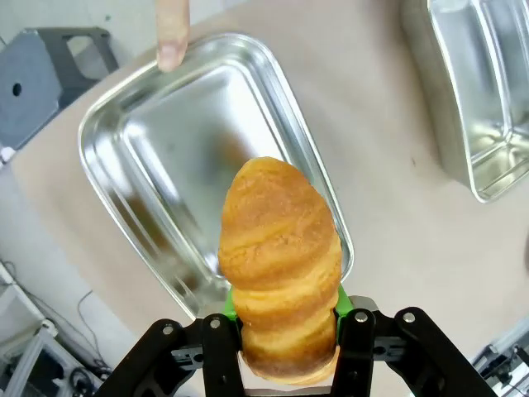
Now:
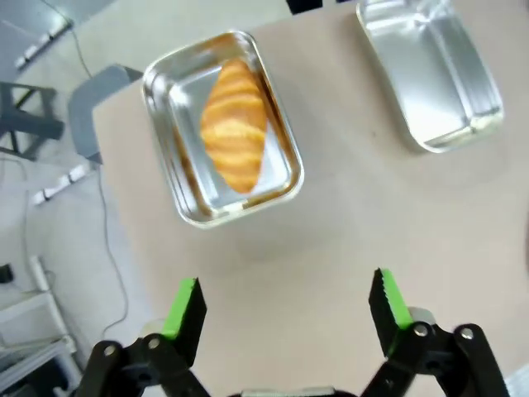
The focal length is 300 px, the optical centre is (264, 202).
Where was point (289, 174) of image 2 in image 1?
hidden
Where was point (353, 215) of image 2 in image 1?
[383, 253]
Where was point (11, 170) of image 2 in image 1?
out of view
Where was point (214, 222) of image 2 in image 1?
hidden
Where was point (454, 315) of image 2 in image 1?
[461, 310]
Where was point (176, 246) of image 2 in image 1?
[180, 317]
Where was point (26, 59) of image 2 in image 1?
out of view
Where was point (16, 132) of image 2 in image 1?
out of view
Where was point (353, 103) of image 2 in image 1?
[392, 123]
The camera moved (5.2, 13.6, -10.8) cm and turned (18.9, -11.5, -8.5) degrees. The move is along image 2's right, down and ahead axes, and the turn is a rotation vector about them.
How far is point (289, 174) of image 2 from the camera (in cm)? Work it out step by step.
Match in image 1: hidden, so can't triangulate
Depth by eye ≈ 31.6 cm
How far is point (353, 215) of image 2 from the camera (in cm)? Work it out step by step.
Match in image 1: (383, 253)
Lens distortion: too large to triangulate
Depth by eye ≈ 32.1 cm
